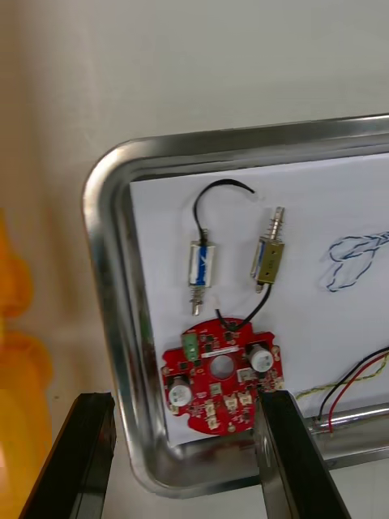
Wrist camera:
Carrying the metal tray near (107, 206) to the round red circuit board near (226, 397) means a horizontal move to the right in the frame.
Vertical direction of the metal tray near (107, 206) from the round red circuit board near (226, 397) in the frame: up
